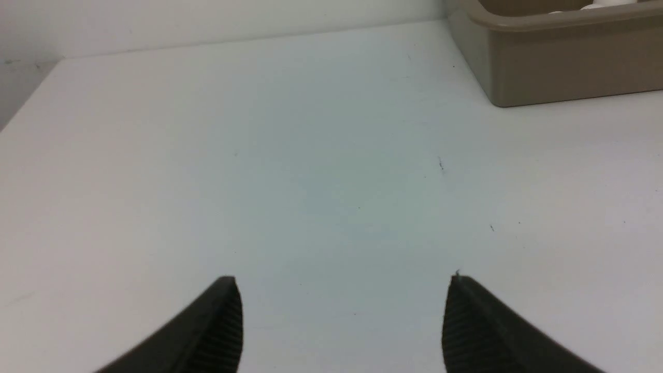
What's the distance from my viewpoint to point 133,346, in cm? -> Approximately 25.8 centimeters
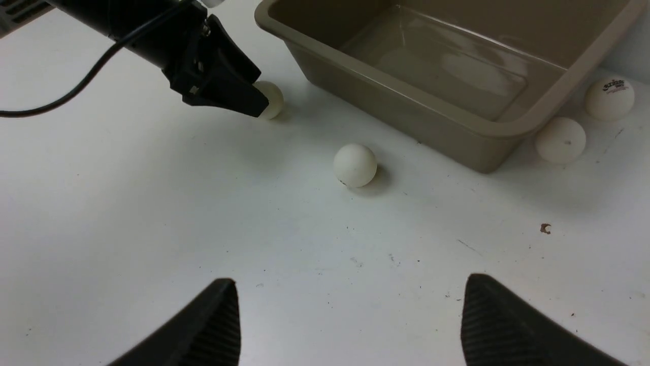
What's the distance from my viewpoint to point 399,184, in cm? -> Approximately 42.8 centimeters
